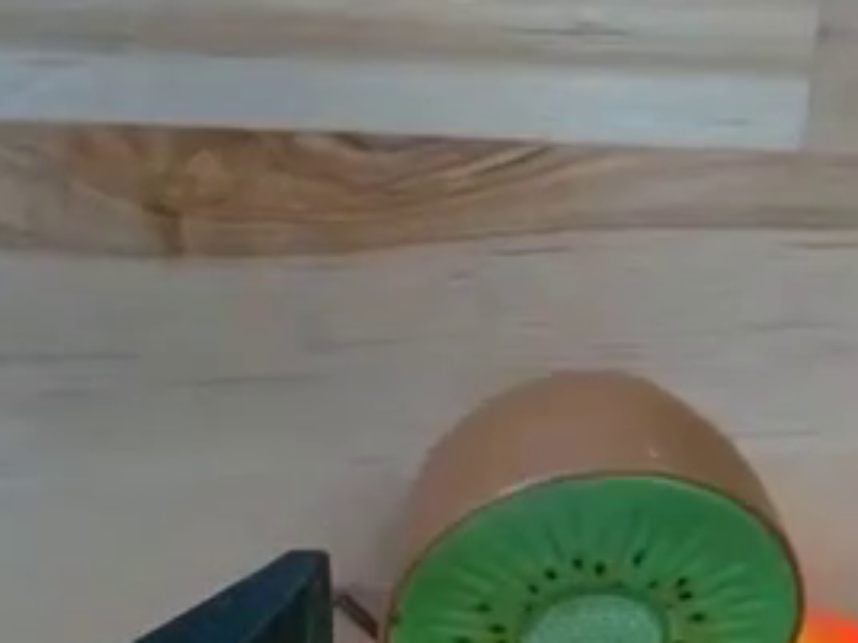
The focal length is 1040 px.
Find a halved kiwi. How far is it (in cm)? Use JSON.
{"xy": [597, 609], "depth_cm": 11.4}
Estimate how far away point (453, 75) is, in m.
0.125
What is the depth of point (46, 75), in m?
0.114
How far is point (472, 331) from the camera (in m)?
0.136
